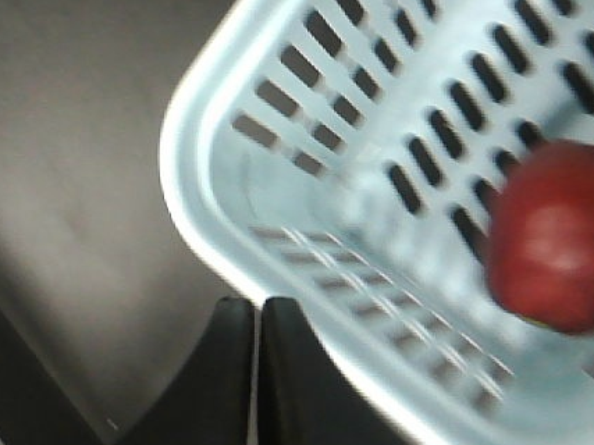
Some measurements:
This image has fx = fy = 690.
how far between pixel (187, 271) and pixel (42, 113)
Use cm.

About 15.9 cm

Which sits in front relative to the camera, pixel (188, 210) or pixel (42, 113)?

Pixel (188, 210)

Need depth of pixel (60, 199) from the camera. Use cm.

About 45.2 cm

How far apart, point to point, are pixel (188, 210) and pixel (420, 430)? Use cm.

About 10.8 cm

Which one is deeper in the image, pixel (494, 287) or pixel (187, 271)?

Pixel (187, 271)

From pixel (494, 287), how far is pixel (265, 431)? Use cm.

About 22.0 cm

